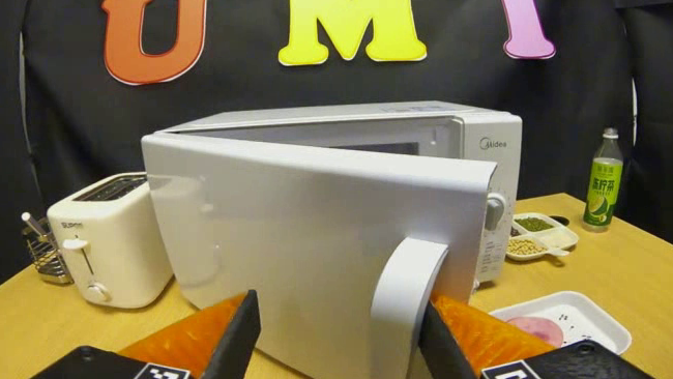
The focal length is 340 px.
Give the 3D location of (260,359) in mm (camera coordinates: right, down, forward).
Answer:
(-77, 198, 290)

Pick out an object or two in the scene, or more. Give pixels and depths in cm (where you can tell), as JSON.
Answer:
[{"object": "green bottle", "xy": [603, 180], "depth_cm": 42.7}, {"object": "white toaster", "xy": [113, 253], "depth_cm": 32.1}, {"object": "white microwave", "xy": [408, 134], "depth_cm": 32.1}, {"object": "small wire rack", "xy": [42, 253]}]

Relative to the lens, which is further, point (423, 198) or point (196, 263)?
point (196, 263)

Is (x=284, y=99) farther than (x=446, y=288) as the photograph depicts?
Yes

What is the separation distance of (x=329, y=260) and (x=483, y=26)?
2.487 feet

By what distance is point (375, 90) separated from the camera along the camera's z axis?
703 millimetres

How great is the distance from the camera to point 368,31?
26.12 inches

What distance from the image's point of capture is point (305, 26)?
2.113 ft

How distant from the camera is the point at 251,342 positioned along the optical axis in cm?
12.9

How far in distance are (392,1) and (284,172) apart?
2.262 ft

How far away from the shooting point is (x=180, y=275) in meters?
0.335

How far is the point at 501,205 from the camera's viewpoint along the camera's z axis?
0.328 m

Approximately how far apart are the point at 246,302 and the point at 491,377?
10.6 cm

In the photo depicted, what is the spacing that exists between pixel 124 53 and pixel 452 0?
801 mm

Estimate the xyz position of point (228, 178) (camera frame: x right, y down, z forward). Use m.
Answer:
(-0.069, -0.007, 0.204)

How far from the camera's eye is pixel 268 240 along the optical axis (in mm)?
200

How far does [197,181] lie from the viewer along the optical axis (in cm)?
23.1
